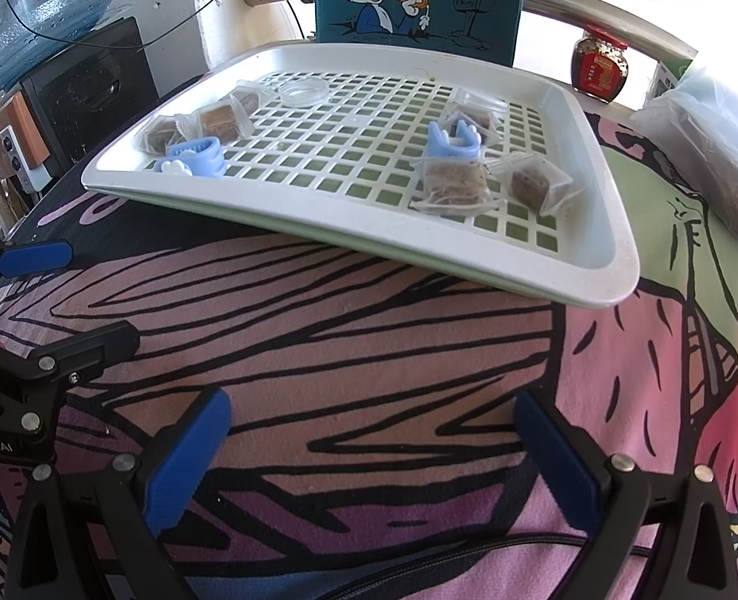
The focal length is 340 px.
Q1. Depth to the red-lidded jar at (x=599, y=63), please.
A1. 28.1cm.

Q2. Depth to the white slotted tray at (x=588, y=272), please.
A2. 10.2cm.

Q3. Depth to the small blue basket at (x=194, y=158), please.
A3. 15.4cm.

Q4. Depth to pixel (x=601, y=332), please.
A4. 12.7cm.

